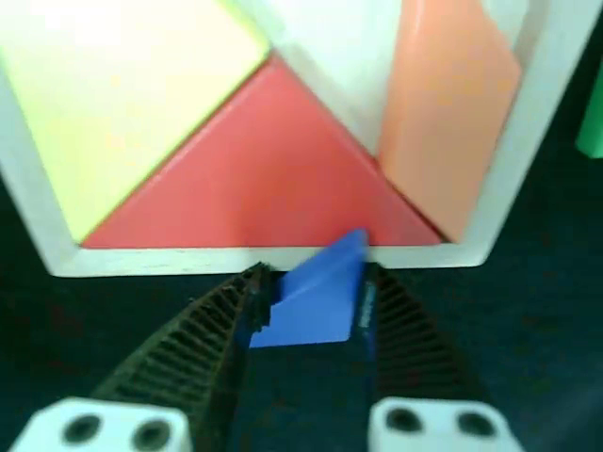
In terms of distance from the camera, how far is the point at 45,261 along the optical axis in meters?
0.128

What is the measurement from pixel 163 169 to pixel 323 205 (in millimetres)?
44

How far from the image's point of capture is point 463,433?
74 mm

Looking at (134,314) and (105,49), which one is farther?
(134,314)

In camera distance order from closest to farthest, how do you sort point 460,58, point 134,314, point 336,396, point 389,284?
point 460,58, point 389,284, point 134,314, point 336,396

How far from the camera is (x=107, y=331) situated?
5.92 inches

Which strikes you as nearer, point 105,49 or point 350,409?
point 105,49

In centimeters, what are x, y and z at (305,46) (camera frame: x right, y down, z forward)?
(0.2, -3.9, 9.8)

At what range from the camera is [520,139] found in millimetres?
109

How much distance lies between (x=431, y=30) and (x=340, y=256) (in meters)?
0.063

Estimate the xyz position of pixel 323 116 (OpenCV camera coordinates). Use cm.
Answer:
(0.7, -2.5, 10.4)

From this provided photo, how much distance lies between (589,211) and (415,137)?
0.065 m

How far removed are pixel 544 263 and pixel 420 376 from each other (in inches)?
3.12

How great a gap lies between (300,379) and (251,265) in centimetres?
6.7

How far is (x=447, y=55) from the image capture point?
0.095m

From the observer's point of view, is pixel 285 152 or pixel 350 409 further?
pixel 350 409

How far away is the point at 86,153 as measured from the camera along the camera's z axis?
0.107 meters

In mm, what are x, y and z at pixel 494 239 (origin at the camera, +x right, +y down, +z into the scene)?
(62, 6, 134)

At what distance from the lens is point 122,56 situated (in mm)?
93

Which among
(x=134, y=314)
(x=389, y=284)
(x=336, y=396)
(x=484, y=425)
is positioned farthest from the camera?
(x=336, y=396)

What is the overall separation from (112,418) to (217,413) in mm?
22

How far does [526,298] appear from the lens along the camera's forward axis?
0.498 feet

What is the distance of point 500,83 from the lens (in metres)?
0.100
